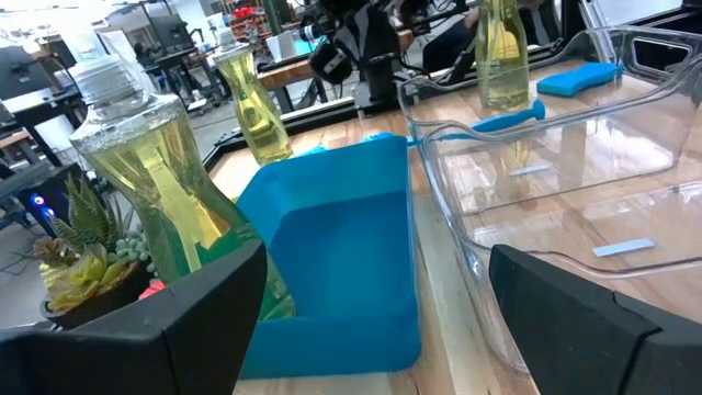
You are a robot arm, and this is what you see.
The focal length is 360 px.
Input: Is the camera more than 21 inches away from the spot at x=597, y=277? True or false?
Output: False.
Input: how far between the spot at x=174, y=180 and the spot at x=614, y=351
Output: It's about 216 millimeters.
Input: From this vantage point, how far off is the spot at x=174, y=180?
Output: That's 211 millimeters.
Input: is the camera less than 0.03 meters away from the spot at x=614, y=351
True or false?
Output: False.
